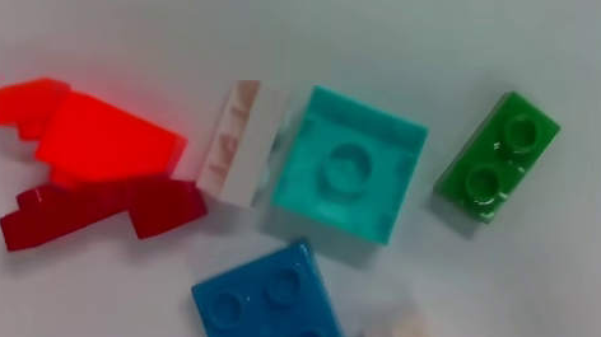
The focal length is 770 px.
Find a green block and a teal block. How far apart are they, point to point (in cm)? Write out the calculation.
Green block: at (498, 155), depth ~ 19.8 cm
Teal block: at (348, 163), depth ~ 19.9 cm
Gap in the image plane ~ 3.8 cm
Depth gap = 19.9 - 19.8 = 0.1 cm
Distance = sqrt(gap in the image plane**2 + depth gap**2) = sqrt(3.8**2 + 0.1**2) = 3.8 cm
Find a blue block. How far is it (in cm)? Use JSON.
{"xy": [270, 316], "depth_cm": 19.4}
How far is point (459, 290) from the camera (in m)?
0.204
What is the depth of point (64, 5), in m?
0.216
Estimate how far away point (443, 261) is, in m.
0.204
